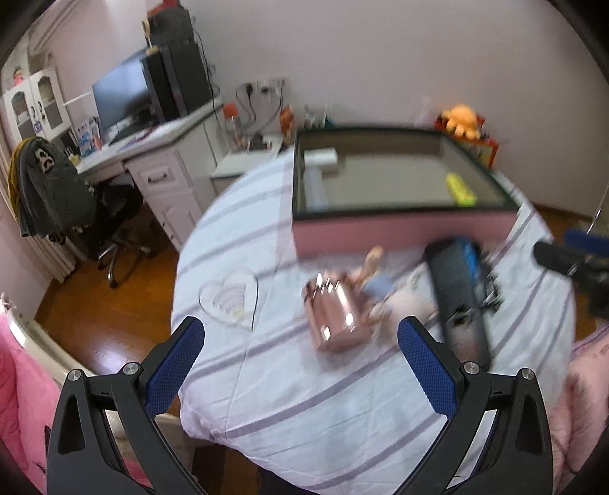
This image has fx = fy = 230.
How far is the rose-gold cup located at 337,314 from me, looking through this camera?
16 centimeters
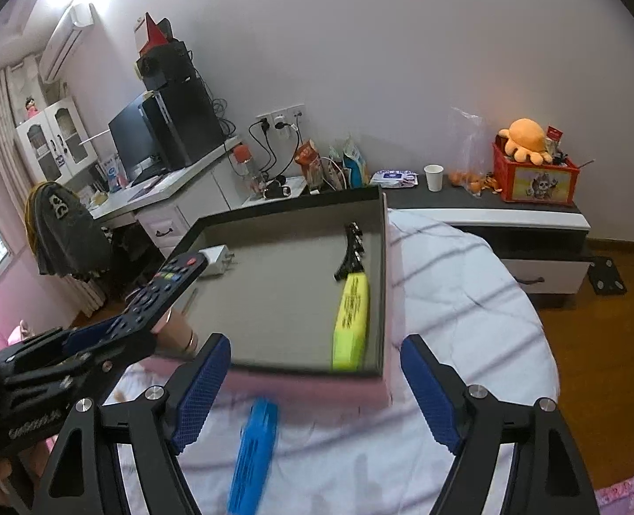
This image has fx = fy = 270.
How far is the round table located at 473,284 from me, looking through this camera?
23 centimeters
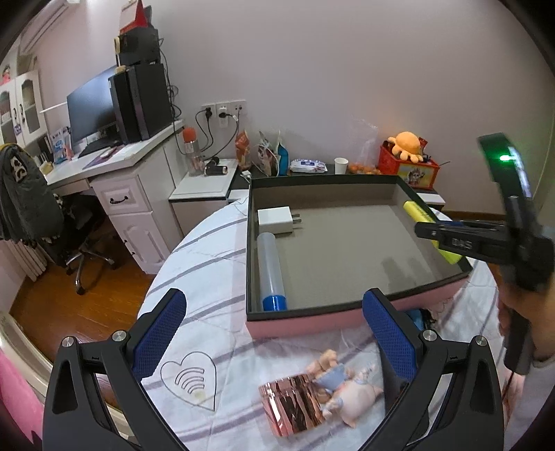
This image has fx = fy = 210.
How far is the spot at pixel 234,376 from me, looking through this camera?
17 centimeters
